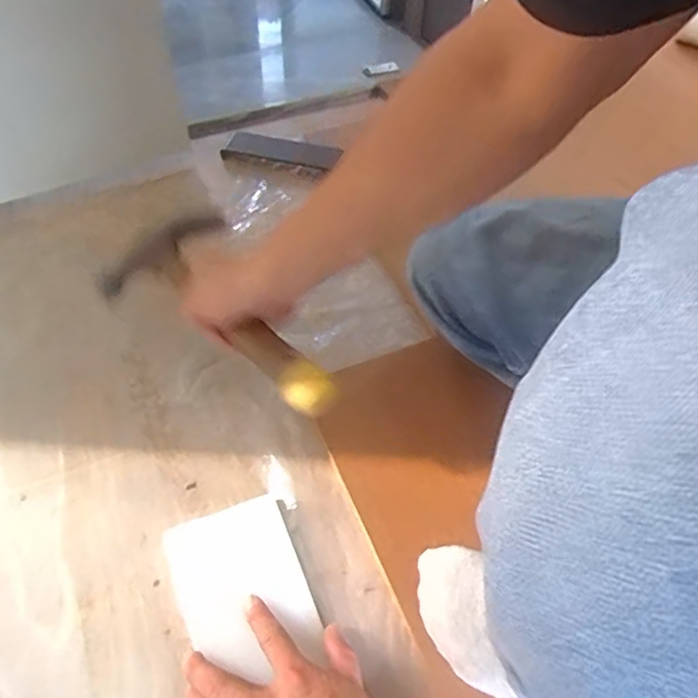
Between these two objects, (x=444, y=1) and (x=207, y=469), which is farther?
(x=444, y=1)

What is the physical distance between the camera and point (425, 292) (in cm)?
57.0

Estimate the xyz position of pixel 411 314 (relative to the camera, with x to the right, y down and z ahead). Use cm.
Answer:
(7.7, -4.2, 72.8)

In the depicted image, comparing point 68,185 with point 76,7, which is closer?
point 76,7

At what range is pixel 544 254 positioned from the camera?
1.652 feet

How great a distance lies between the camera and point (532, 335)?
0.49m

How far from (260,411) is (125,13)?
1.710ft

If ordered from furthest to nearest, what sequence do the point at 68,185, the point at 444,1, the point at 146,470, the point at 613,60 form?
1. the point at 444,1
2. the point at 68,185
3. the point at 146,470
4. the point at 613,60

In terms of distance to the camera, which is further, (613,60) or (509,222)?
(509,222)

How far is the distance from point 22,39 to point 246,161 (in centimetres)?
36.1

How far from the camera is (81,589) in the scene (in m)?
0.51

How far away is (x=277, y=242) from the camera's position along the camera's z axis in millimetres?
492

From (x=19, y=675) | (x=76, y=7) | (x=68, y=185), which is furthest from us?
(x=68, y=185)

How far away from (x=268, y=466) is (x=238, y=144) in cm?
54.7

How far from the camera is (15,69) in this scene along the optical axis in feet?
1.98

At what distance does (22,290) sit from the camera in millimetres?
735

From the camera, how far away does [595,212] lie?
1.647ft

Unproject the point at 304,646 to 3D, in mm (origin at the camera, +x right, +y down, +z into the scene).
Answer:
(-36, 241, 479)

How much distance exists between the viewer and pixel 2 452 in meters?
0.59

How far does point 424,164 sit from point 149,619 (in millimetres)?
426

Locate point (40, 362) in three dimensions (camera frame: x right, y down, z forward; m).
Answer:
(-0.347, 0.015, 0.661)

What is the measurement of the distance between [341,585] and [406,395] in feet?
0.66

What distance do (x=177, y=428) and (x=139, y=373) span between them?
3.52 inches
